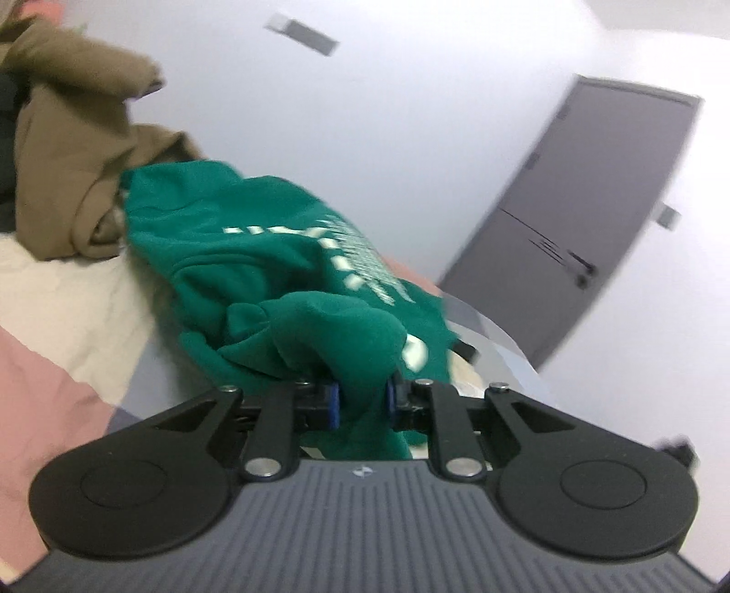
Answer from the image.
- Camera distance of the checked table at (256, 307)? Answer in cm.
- I can't find the checked table in this picture.
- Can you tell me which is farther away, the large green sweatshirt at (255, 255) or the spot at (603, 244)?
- the spot at (603, 244)
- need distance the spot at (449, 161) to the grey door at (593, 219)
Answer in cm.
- approx. 79 centimetres
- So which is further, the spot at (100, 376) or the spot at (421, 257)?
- the spot at (421, 257)
